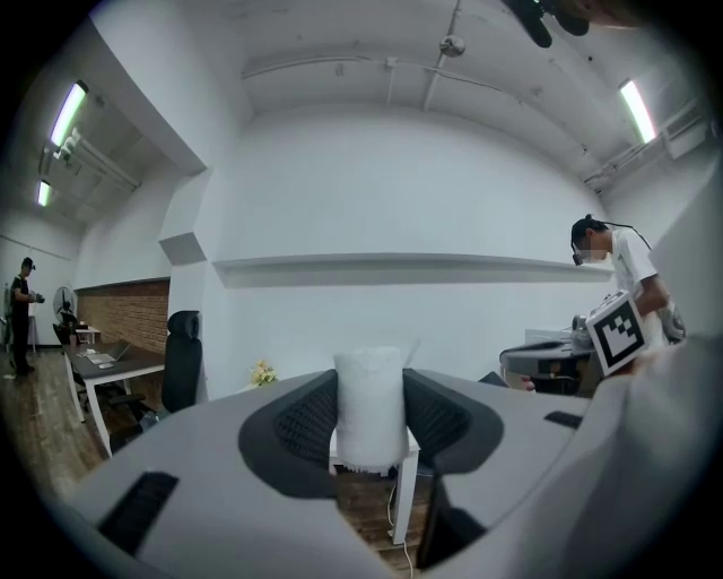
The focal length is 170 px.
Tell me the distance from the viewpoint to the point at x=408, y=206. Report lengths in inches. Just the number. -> 36.6
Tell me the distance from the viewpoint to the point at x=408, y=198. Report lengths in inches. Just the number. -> 36.9
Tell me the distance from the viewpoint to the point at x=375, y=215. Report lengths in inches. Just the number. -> 36.3
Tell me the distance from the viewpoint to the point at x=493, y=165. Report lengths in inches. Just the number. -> 38.6
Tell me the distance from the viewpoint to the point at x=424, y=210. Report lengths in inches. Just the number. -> 36.6
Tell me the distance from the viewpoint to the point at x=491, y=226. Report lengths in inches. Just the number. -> 36.7
